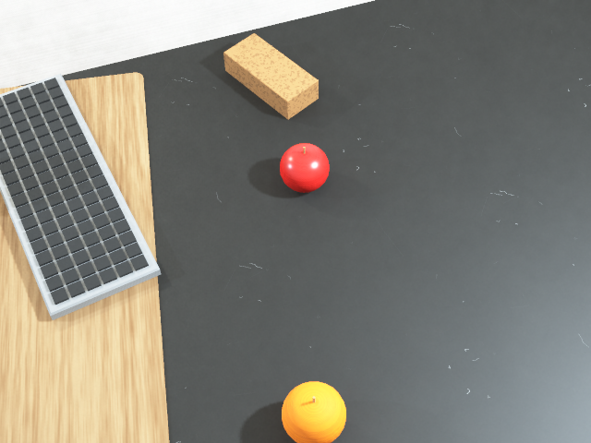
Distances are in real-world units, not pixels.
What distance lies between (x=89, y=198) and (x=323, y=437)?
417mm

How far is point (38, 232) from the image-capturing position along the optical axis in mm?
1018

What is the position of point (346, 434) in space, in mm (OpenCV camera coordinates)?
(52, 217, 886)

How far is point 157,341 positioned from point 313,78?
1.334 feet

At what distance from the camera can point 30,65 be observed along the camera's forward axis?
1418 millimetres

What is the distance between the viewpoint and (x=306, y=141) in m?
1.12

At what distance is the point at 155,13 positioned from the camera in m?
1.42

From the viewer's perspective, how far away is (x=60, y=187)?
1.06 m

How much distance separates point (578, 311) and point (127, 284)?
505 millimetres

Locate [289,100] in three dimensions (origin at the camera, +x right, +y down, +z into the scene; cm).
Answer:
(-0.8, -15.6, 111.5)

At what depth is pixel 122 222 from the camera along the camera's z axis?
1024 mm

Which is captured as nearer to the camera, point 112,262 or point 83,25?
point 112,262

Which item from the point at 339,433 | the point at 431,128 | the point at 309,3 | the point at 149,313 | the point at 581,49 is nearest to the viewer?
the point at 339,433

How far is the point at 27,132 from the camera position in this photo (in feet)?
3.65

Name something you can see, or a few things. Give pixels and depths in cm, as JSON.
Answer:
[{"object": "box", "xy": [271, 76], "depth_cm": 114.0}]

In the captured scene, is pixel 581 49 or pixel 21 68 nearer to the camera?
pixel 581 49

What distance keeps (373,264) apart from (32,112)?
1.605 ft

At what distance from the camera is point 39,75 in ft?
4.73
